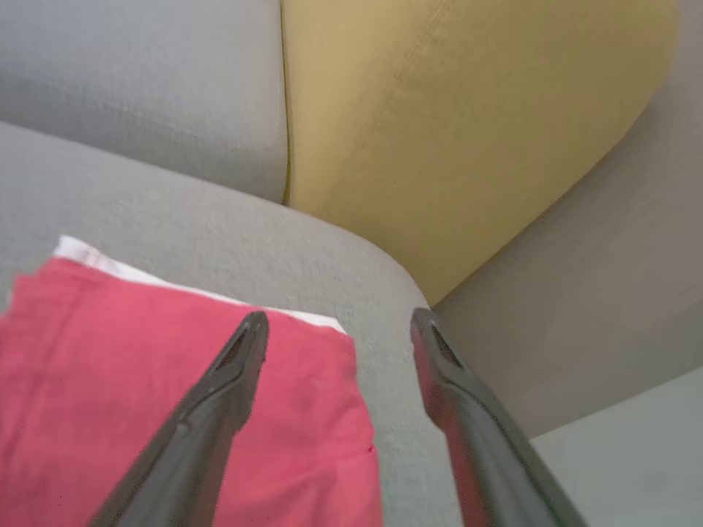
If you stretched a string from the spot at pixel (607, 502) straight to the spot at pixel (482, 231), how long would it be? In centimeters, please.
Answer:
50.3 cm
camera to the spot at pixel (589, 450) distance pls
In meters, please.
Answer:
0.613 m
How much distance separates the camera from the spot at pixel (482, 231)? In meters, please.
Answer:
0.508 m
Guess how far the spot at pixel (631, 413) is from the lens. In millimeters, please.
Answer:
578 mm
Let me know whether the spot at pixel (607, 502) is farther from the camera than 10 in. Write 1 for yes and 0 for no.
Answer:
1
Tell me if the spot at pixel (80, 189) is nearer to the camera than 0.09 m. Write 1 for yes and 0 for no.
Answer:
0
